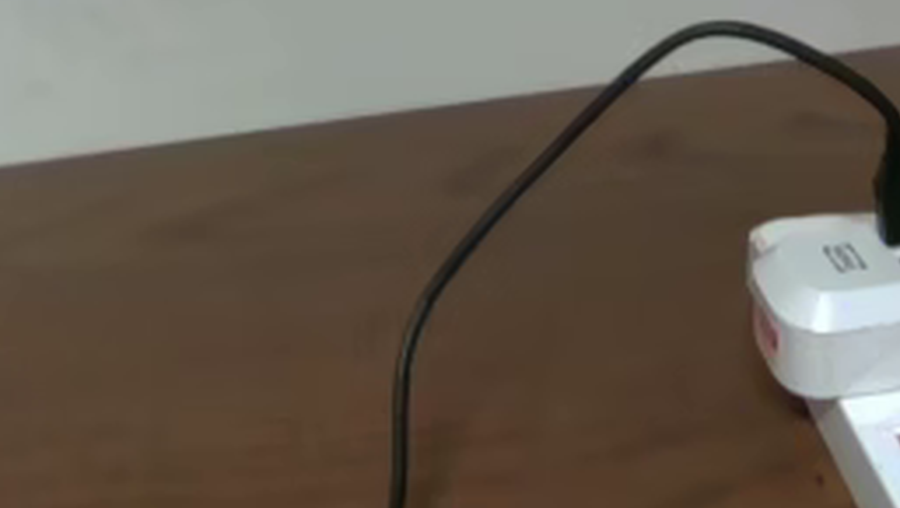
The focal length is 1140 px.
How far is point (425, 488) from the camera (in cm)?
36.7
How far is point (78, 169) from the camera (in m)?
0.63
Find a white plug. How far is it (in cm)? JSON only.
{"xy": [873, 313], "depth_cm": 32.1}
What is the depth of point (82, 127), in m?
0.64
